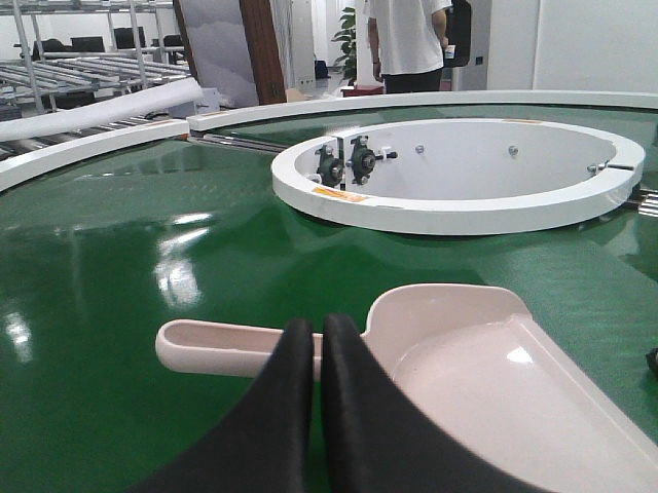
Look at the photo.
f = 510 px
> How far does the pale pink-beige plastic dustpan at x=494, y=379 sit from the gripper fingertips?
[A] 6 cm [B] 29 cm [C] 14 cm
[B]
